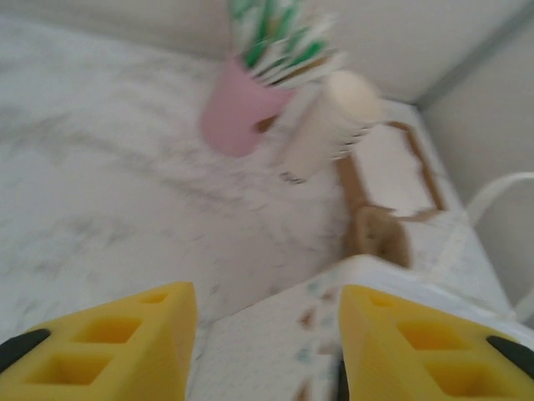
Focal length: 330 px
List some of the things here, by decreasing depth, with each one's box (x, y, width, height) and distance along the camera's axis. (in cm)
1. pink cup: [200, 56, 95, 101], 44.0 cm
2. white cylindrical container: [275, 71, 109, 113], 42.5 cm

